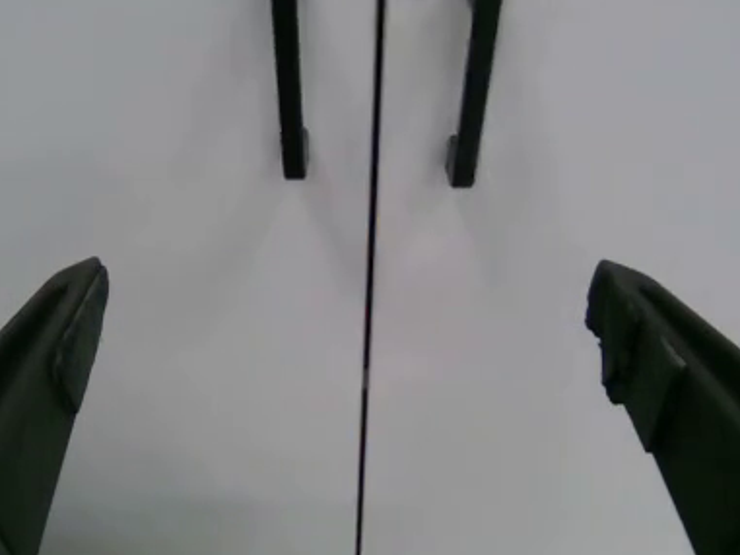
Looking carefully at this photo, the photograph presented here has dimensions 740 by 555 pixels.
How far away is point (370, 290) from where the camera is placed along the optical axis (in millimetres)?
347

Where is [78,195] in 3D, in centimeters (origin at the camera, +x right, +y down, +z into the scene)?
(-14.7, -4.2, 30.9)

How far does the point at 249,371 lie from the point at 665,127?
0.25 metres

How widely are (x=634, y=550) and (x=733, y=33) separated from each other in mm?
377

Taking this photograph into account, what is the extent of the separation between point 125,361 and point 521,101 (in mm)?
267

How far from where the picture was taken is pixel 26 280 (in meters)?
0.34

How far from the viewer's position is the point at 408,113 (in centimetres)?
28.7

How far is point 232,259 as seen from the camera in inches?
13.05

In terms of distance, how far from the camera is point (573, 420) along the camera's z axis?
15.92 inches

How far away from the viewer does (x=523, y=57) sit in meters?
0.27

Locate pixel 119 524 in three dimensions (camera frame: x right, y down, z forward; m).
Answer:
(-0.202, 0.200, 0.489)

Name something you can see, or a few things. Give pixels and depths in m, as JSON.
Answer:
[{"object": "double cabinet doors", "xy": [373, 237], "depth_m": 0.326}]

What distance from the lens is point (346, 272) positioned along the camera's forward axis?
13.28 inches

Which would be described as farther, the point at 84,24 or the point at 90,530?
the point at 90,530

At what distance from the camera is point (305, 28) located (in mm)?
264

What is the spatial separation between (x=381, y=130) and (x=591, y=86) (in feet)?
0.30
